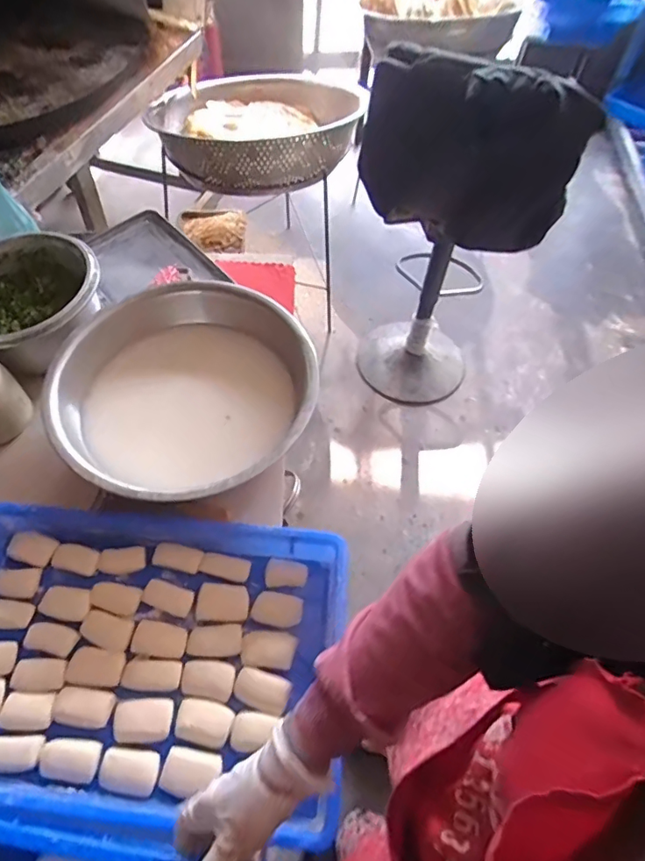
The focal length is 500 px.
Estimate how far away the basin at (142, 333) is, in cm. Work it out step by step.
Opposite edges: (42, 391), (317, 391)
Actual span ≈ 40.6 cm
Span in pixels = 317 - 42 = 275 px
Distance = focal length · actual span / span in pixels = 500 · 40.6 / 275 = 73.8 cm
